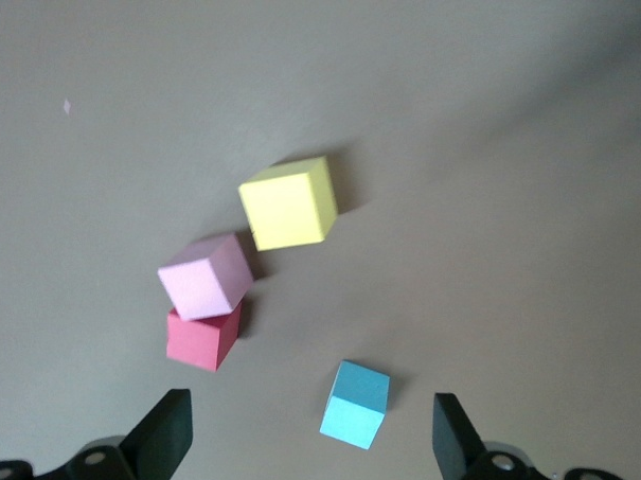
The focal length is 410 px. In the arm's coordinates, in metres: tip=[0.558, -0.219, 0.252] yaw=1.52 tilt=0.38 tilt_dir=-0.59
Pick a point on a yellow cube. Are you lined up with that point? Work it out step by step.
Yellow cube: pixel (287, 200)
Going straight down, the gripper lands at: (381, 216)
Gap right in the image: about -0.072 m
Gap up in the image: about 0.030 m
Image right, in the arm's axes = (cos(yaw), sin(yaw)) = (cos(1.52), sin(1.52)) = (0.051, 0.999)
Image up, in the arm's axes = (-sin(yaw), cos(yaw)) = (-0.999, 0.051)
Move = gap right * image right + gap up * image up = -0.072 * (0.051, 0.999) + 0.030 * (-0.999, 0.051) = (-0.034, -0.070) m
Target = tip + move = (0.558, -0.219) + (-0.034, -0.070) = (0.524, -0.289) m
Distance to move = sqrt((-0.034)^2 + (-0.070)^2) = 0.078 m
Lined up (within 0.02 m)? 0.078 >= 0.02, so no
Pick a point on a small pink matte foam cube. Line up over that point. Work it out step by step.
Small pink matte foam cube: pixel (207, 278)
Going straight down, the gripper lands at: (381, 216)
Gap right in the image: about -0.158 m
Gap up in the image: about -0.049 m
Image right, in the arm's axes = (cos(yaw), sin(yaw)) = (cos(1.52), sin(1.52)) = (0.051, 0.999)
Image up, in the arm's axes = (-sin(yaw), cos(yaw)) = (-0.999, 0.051)
Move = gap right * image right + gap up * image up = -0.158 * (0.051, 0.999) + (-0.049) * (-0.999, 0.051) = (0.041, -0.160) m
Target = tip + move = (0.558, -0.219) + (0.041, -0.160) = (0.599, -0.379) m
Distance to move = sqrt(0.041^2 + (-0.160)^2) = 0.165 m
Lined up to begin with (within 0.02 m)? 0.165 >= 0.02, so no
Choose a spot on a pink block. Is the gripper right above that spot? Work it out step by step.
Pink block: pixel (200, 343)
Going straight down, the gripper lands at: (381, 216)
Gap right in the image: about -0.183 m
Gap up in the image: about -0.132 m
Image right, in the arm's axes = (cos(yaw), sin(yaw)) = (cos(1.52), sin(1.52)) = (0.051, 0.999)
Image up, in the arm's axes = (-sin(yaw), cos(yaw)) = (-0.999, 0.051)
Move = gap right * image right + gap up * image up = -0.183 * (0.051, 0.999) + (-0.132) * (-0.999, 0.051) = (0.123, -0.190) m
Target = tip + move = (0.558, -0.219) + (0.123, -0.190) = (0.681, -0.409) m
Distance to move = sqrt(0.123^2 + (-0.190)^2) = 0.226 m
Lined up (within 0.02 m)? 0.226 >= 0.02, so no
